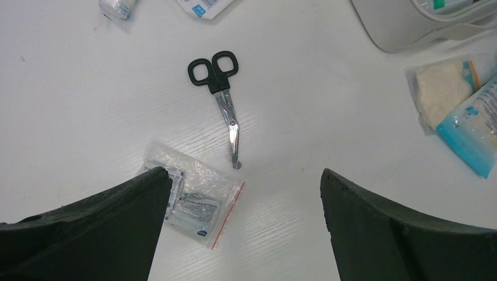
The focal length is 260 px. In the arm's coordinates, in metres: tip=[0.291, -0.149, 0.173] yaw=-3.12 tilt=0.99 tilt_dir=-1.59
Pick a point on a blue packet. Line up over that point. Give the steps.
Blue packet: at (466, 130)
Where the gripper would land: (241, 169)
Error right in the picture ≈ 0.289 m
Error up in the picture ≈ 0.050 m
Picture right, in the arm's axes = (cos(yaw), sin(yaw)) = (cos(-3.12), sin(-3.12)) = (-1.000, -0.022)
Picture up, in the arm's axes = (-sin(yaw), cos(yaw)) = (0.022, -1.000)
Move = error right × picture right + error up × picture up = 0.289 × (-1.000, -0.022) + 0.050 × (0.022, -1.000) = (-0.288, -0.056) m
Target = tip + move = (0.291, -0.149) + (-0.288, -0.056) = (0.003, -0.205) m
Length of the move = √((-0.288)² + (-0.056)²) = 0.293 m
Lined up before the move (within 0.02 m)? 0.293 ≥ 0.02, so no
